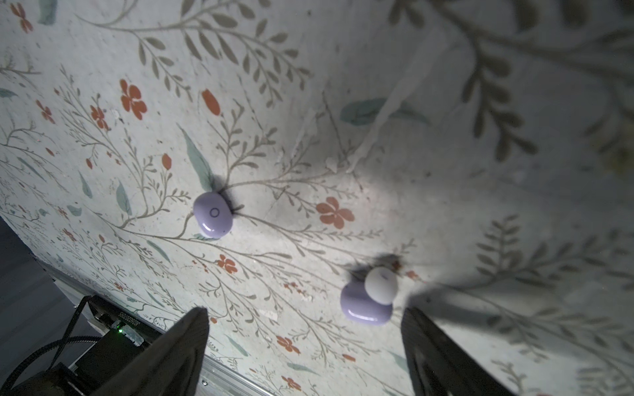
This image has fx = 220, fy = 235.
### In which lateral direction, left or right, does the lavender earbud at <212, 212> sit relative to the gripper?
[a] right
[b] left
b

### Where is the lavender charging case at <362, 310> relative to my fingertips, in my own frame?
[a] 2.2 centimetres to the left, 0.9 centimetres up and 0.2 centimetres back
[b] 2.2 centimetres to the right, 0.9 centimetres up and 0.2 centimetres back
b

